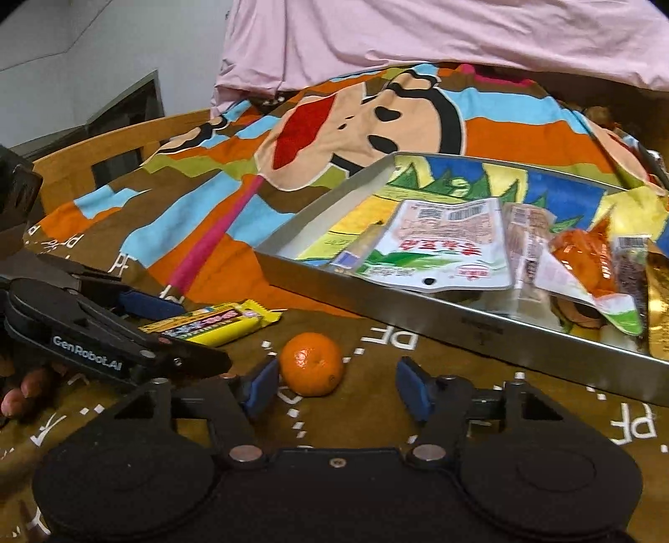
<question>Find an orange packet and give the pixel.</question>
<answer>[586, 259]</answer>
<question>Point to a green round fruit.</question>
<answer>I can't spot any green round fruit.</answer>
<question>Find the mandarin and give the pixel.</question>
<answer>[311, 363]</answer>
<question>Let me check the distance from the pack @ [218, 321] to the spot at pixel [198, 120]. (in centimetres) Tell me briefly.</question>
<answer>Just about 71.1 cm.</answer>
<question>Locate the pink sheet and estimate the distance from the camera (centimetres).</question>
<answer>[418, 42], 48.1 cm</answer>
